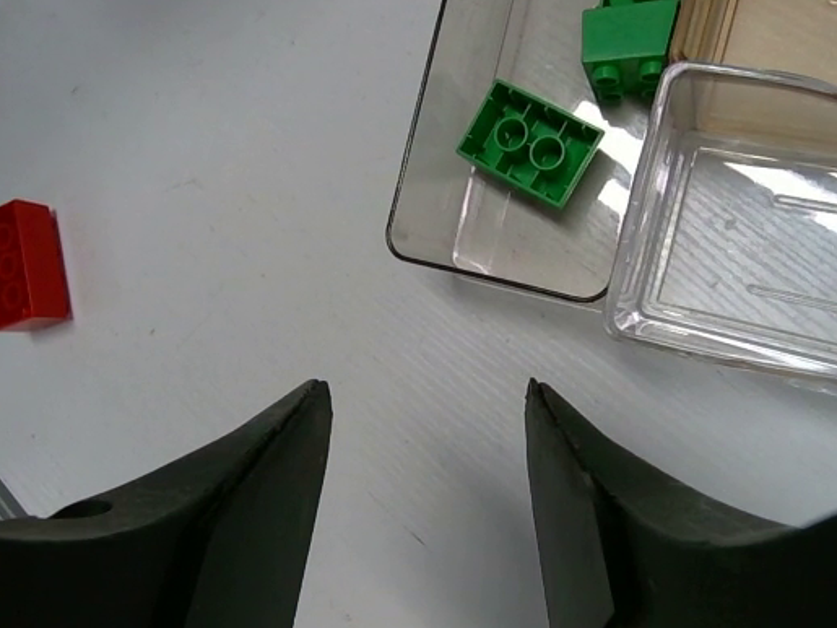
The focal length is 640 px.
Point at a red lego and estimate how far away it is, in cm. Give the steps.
Pixel: (21, 256)
Edge pixels: (13, 200), (33, 329)
Span in the image = √((33 - 13)² + (329 - 200)²) = 131 px
Real span ≈ 6.7 cm
Depth = focal length · real span / span in the image = 640 · 6.7 / 131 = 32.7 cm
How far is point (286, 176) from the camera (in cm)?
29.9
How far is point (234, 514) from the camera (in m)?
0.084
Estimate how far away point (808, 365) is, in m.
0.224
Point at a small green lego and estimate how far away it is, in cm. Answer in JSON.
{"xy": [628, 31], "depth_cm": 21.6}
